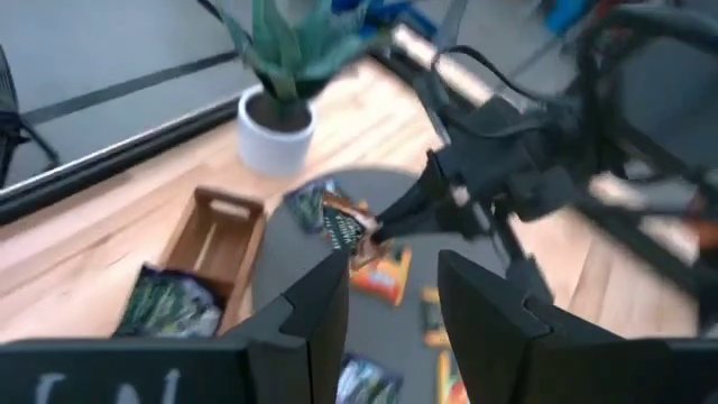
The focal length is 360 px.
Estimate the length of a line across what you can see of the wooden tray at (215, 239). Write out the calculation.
True size ≈ 8.1 cm
Edges: (165, 247), (253, 270)
Size in the image = √((253 - 165)² + (270 - 247)²) = 91 px
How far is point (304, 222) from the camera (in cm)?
44.4
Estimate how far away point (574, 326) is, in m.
0.062
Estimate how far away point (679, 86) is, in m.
0.156
